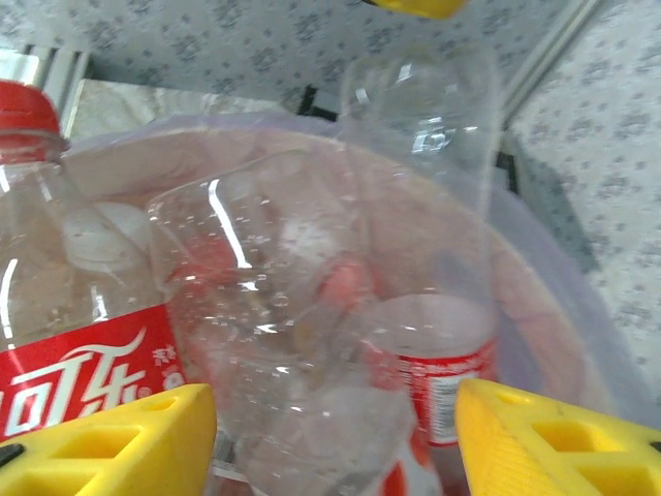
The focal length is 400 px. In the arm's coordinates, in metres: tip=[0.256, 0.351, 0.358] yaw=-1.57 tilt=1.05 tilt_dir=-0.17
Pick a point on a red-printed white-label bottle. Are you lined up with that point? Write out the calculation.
Red-printed white-label bottle: at (88, 343)
Spot straight below the gripper: (231, 486)
Error right in the picture ≈ -0.062 m
Error up in the picture ≈ 0.017 m
Picture right, in the arm's axes = (cos(yaw), sin(yaw)) = (cos(-1.57), sin(-1.57)) = (0.001, -1.000)
Picture up, in the arm's axes = (-sin(yaw), cos(yaw)) = (1.000, 0.001)
Move = error right × picture right + error up × picture up = -0.062 × (0.001, -1.000) + 0.017 × (1.000, 0.001) = (0.017, 0.062) m
Goal = tip + move = (0.256, 0.351) + (0.017, 0.062) = (0.273, 0.413) m
Length of the move = √(0.017² + 0.062²) = 0.064 m
Lined up (within 0.02 m)? 0.064 ≥ 0.02, so no
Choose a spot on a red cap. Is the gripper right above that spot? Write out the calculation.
Red cap: at (26, 109)
Spot straight below the gripper: (231, 486)
Error right in the picture ≈ -0.098 m
Error up in the picture ≈ 0.086 m
Picture right, in the arm's axes = (cos(yaw), sin(yaw)) = (cos(-1.57), sin(-1.57)) = (0.001, -1.000)
Picture up, in the arm's axes = (-sin(yaw), cos(yaw)) = (1.000, 0.001)
Move = error right × picture right + error up × picture up = -0.098 × (0.001, -1.000) + 0.086 × (1.000, 0.001) = (0.086, 0.098) m
Goal = tip + move = (0.256, 0.351) + (0.086, 0.098) = (0.342, 0.449) m
Length of the move = √(0.086² + 0.098²) = 0.130 m
Lined up (within 0.02 m)? 0.130 ≥ 0.02, so no
